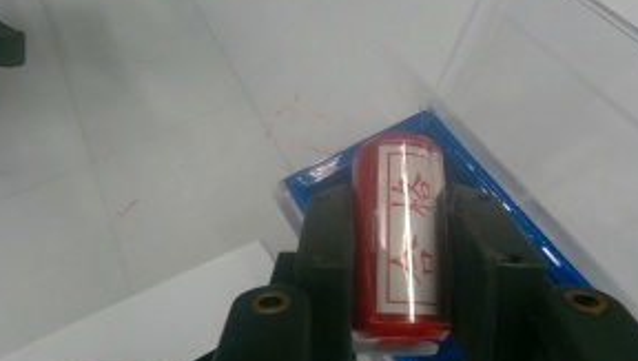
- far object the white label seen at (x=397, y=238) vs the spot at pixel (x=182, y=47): The spot at pixel (x=182, y=47).
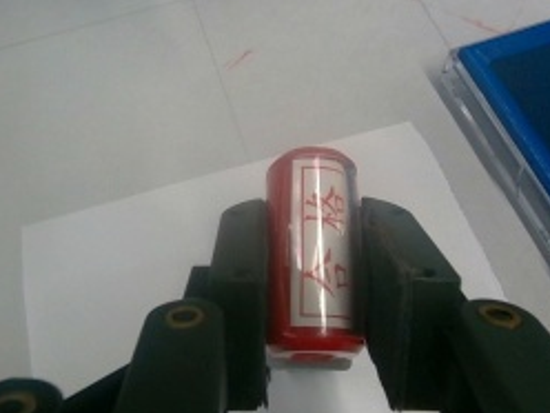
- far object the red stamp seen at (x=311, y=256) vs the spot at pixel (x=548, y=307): The spot at pixel (x=548, y=307).
